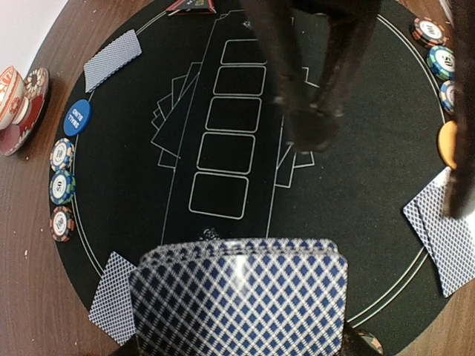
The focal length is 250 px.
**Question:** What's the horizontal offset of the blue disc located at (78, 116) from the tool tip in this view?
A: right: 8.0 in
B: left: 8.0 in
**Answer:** B

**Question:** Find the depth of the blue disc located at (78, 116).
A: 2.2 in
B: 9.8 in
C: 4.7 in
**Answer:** B

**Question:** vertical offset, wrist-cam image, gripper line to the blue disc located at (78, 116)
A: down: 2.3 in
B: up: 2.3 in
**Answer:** B

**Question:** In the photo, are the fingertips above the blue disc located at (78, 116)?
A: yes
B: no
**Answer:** B

